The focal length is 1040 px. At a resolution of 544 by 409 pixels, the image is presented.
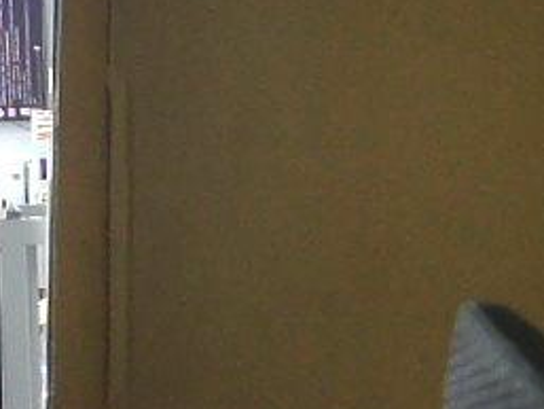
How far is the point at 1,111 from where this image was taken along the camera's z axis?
5.250 m

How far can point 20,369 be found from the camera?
5.527ft

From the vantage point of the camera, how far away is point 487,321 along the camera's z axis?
0.114m

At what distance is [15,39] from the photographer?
522.6 cm
